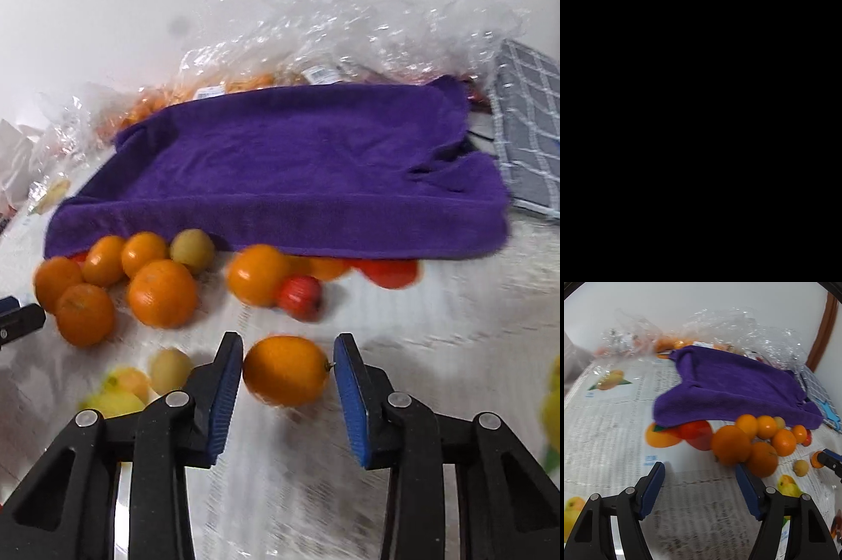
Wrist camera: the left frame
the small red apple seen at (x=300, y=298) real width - 0.021 m.
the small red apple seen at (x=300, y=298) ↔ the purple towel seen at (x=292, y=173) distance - 0.127 m.
